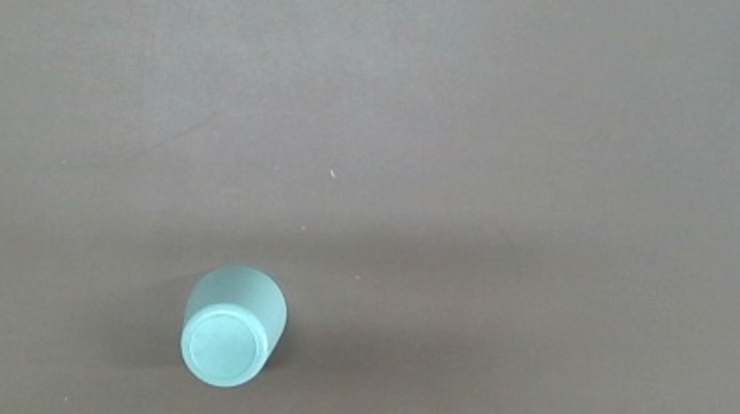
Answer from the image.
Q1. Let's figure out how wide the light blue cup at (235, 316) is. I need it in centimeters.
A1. I'd estimate 6.2 centimeters.

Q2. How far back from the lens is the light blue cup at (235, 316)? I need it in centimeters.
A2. It's roughly 46.2 centimeters from the lens.

